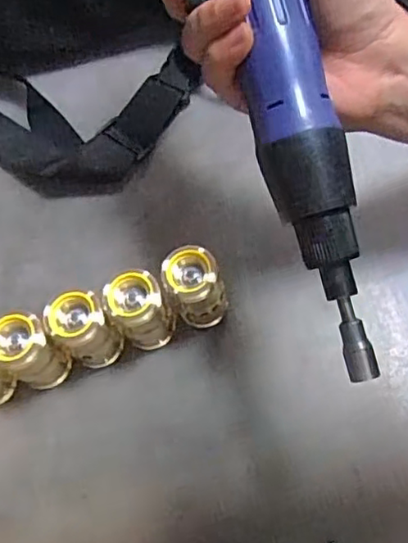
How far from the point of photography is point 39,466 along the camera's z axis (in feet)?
1.224

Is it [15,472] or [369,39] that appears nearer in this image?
[369,39]

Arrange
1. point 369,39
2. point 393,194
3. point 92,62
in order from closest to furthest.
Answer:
point 369,39 → point 393,194 → point 92,62

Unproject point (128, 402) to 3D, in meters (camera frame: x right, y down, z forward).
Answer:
(-0.046, 0.079, 0.384)

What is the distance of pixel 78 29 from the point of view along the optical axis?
0.459 m

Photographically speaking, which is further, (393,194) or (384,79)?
(393,194)

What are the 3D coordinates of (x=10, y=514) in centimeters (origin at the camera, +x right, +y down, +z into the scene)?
(-10.9, 13.6, 36.4)

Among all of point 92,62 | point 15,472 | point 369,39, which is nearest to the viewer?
point 369,39

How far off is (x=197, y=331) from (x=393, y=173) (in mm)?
185

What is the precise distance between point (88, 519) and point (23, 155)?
0.255 meters

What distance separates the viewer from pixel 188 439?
1.222ft

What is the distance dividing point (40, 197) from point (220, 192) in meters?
0.129

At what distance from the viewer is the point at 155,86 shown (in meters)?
0.449

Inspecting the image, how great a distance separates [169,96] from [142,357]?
0.199 metres

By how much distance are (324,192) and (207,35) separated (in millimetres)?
82

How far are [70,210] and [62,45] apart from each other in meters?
0.143

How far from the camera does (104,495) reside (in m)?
0.364

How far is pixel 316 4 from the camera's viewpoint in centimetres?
25.2

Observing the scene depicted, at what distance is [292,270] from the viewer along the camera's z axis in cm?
39.8

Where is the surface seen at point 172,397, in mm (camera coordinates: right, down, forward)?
(-18, 76, 383)

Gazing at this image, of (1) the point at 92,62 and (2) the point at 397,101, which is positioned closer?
(2) the point at 397,101

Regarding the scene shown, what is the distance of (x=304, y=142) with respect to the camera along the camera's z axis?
24.2 cm

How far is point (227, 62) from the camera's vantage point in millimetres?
244
